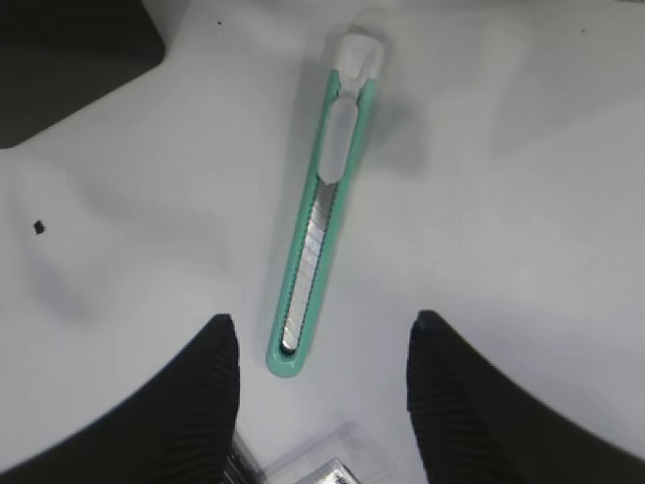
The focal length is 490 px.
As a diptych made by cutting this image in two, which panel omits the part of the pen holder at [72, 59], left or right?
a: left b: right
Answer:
b
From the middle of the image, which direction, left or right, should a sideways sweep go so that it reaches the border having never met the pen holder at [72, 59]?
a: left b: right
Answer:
b
